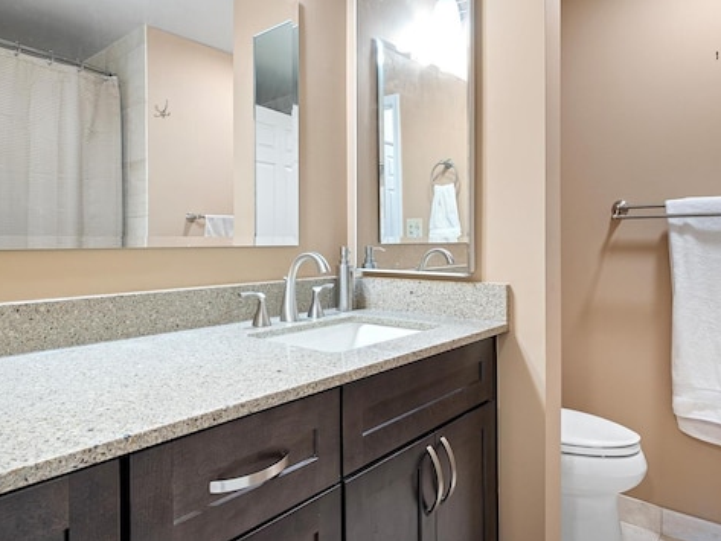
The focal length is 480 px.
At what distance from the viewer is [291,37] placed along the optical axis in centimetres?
157

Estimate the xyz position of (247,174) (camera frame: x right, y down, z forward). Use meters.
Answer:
(-0.36, -0.30, 1.49)

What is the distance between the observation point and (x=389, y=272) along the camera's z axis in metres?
1.71

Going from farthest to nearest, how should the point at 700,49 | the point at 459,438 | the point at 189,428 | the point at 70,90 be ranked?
the point at 700,49, the point at 459,438, the point at 70,90, the point at 189,428

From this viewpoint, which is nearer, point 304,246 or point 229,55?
point 229,55

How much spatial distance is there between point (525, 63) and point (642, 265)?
3.84 feet

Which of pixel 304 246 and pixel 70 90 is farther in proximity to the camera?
pixel 304 246

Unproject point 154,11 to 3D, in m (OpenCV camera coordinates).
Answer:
(-0.55, -0.69, 1.22)

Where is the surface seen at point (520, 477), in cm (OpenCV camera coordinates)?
(45, 58, 143)

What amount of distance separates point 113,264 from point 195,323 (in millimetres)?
271

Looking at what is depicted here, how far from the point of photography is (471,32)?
145cm

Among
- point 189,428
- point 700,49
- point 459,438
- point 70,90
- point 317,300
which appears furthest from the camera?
point 700,49

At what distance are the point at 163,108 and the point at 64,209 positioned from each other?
1.20 ft

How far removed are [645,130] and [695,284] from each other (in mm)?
663

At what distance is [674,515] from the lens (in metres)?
2.06

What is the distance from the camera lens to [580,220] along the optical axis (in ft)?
7.42

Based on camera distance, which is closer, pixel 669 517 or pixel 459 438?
pixel 459 438

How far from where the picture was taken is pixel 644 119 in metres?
2.08

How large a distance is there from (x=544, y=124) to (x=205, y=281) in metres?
1.06

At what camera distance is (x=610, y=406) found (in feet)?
7.27

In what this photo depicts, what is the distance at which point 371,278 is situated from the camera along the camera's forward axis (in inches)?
68.9

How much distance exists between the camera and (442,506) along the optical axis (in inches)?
47.0

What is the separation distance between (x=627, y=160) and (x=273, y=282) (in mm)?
1623
